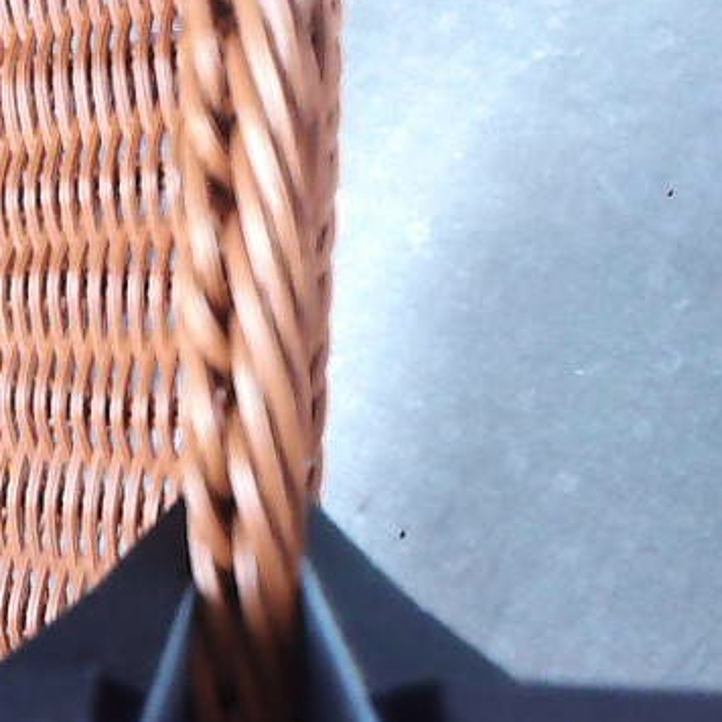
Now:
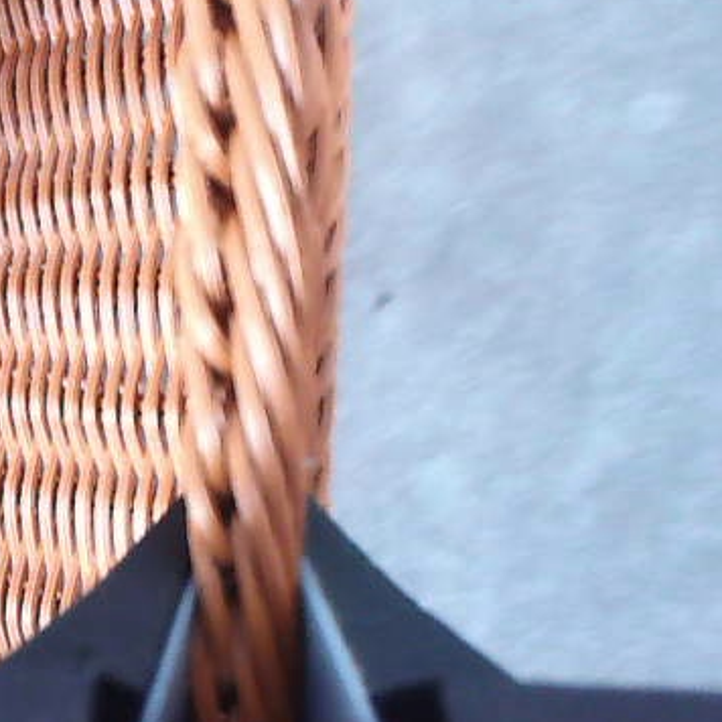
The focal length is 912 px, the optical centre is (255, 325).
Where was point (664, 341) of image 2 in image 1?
[543, 605]
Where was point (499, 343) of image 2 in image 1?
[458, 579]
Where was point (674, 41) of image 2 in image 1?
[585, 450]
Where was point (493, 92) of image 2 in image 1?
[488, 442]
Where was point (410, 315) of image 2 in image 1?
[413, 548]
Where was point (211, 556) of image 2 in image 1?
moved
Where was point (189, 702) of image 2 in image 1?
on the gripper
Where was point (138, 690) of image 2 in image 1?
on the gripper
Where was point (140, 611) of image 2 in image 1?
on the gripper
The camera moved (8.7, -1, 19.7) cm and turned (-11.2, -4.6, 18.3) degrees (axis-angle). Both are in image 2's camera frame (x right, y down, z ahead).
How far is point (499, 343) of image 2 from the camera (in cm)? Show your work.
In image 1: (458, 579)
Lens distortion: small
With the camera's turn undone = (458, 579) rotated by (11.2, 4.6, -18.3) degrees = (571, 314)
Shift in x = 571 - 499 = 72 px
Pixels from centre = 571 - 255 = 316 px
Depth = (focal length * move right - pixels from centre * move ahead) / shift = (912 * 8.7 - 316 * 19.7) / 72 = (7934.4 - 6225.2) / 72 = 1709.2 / 72 = 23.7 cm
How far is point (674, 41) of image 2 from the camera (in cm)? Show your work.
In image 1: (585, 450)
Lens distortion: small
With the camera's turn undone = (585, 450) rotated by (11.2, 4.6, -18.3) degrees = (666, 149)
Shift in y = 149 - 41 = 108 px
Pixels from centre = 149 - 325 = -176 px
Depth = (focal length * move down - pixels from centre * move ahead) / shift = (912 * (-1) - (-176) * 19.7) / 108 = (-912 - (-3467.2)) / 108 = 2555.2 / 108 = 23.7 cm
